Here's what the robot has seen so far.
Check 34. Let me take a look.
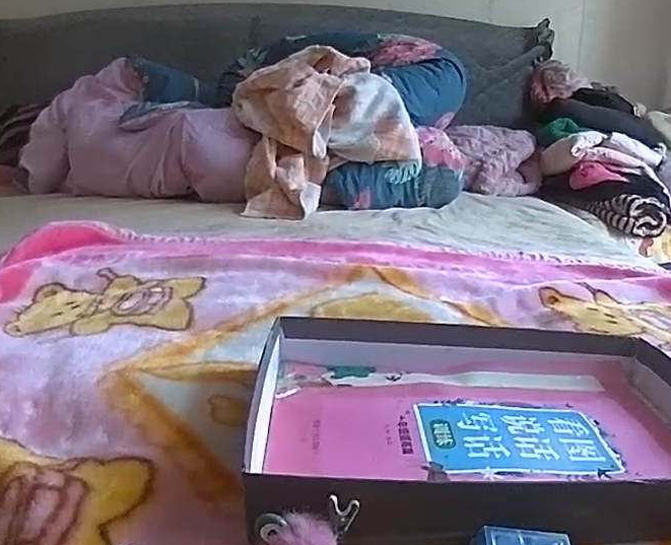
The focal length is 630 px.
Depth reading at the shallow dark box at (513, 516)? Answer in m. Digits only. 0.26
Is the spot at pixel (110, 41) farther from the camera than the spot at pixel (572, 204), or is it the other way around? spot at pixel (110, 41)
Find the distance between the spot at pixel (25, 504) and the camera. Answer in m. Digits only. 0.27
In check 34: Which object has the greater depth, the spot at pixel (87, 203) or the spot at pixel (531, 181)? spot at pixel (531, 181)
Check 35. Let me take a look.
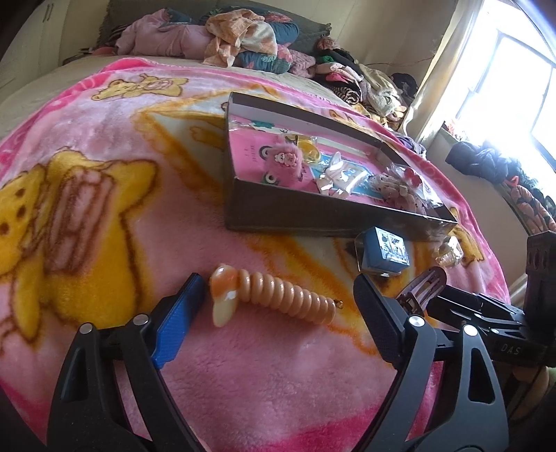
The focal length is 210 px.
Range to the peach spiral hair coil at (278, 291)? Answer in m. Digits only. 0.11
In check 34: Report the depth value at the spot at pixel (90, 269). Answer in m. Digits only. 0.73
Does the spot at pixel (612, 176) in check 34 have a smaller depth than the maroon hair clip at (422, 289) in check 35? no
